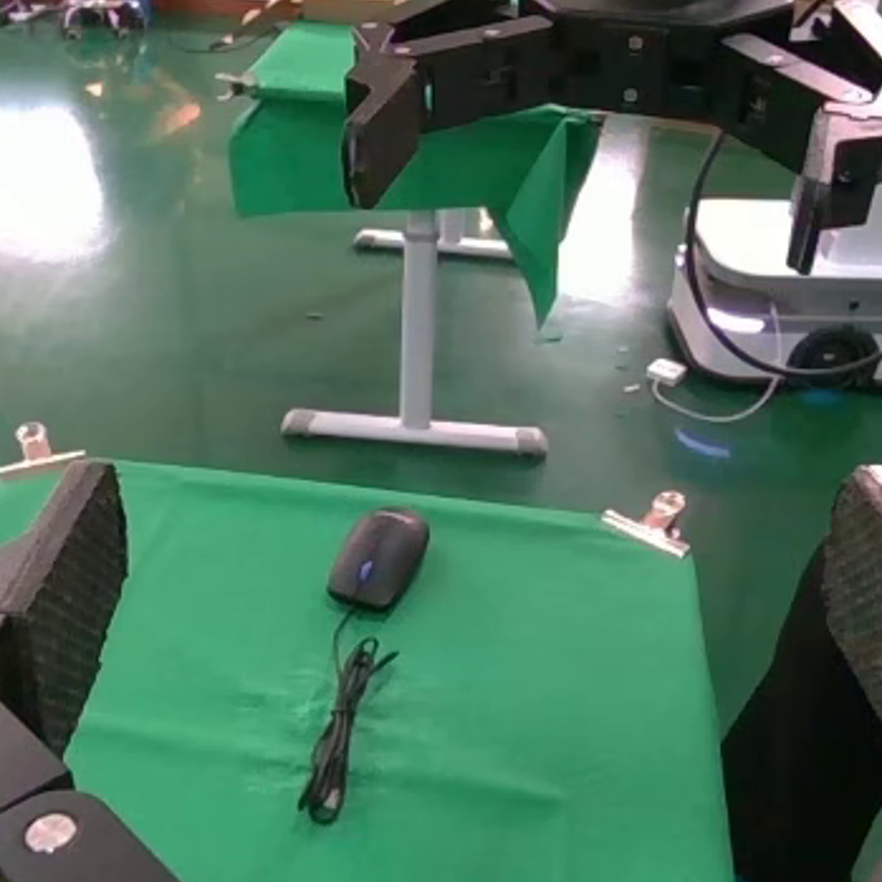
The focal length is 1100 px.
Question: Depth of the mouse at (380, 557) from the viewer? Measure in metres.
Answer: About 0.835 m.

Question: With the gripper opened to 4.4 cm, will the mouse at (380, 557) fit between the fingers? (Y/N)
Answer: N

